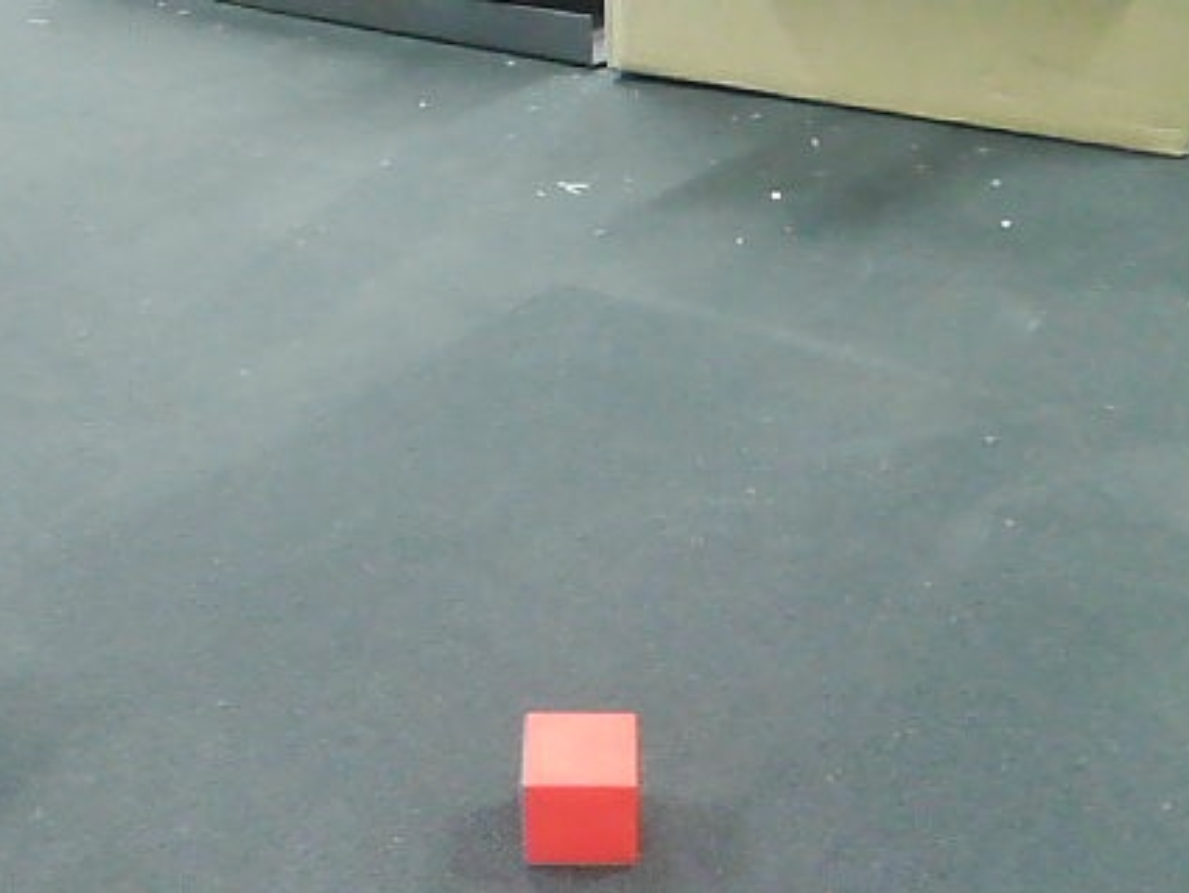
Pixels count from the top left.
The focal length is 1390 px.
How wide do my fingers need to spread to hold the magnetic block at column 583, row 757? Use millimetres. 34 mm
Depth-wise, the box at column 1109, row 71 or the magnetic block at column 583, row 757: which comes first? The magnetic block
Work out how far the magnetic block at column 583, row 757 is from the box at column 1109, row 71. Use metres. 0.703 m
